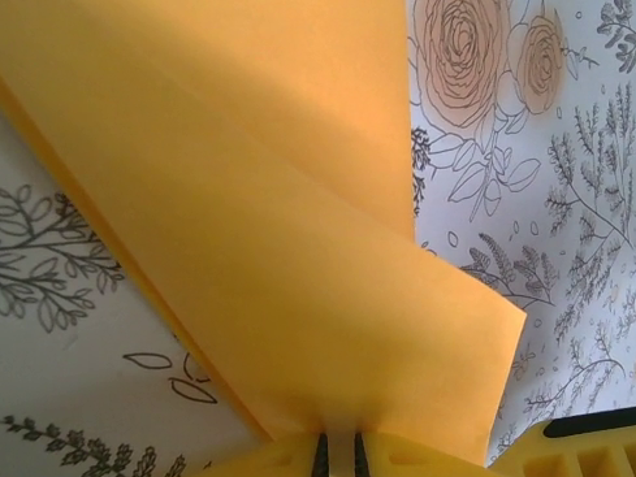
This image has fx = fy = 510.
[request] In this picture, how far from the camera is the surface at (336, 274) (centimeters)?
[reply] 8.2cm.
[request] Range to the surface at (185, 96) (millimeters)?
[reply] 68mm.
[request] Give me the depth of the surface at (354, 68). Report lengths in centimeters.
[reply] 9.2cm.
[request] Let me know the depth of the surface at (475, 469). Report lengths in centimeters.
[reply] 7.1cm.
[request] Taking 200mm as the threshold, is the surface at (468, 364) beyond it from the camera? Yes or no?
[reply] No.
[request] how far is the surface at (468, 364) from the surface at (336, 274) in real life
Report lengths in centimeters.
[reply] 3.8cm.
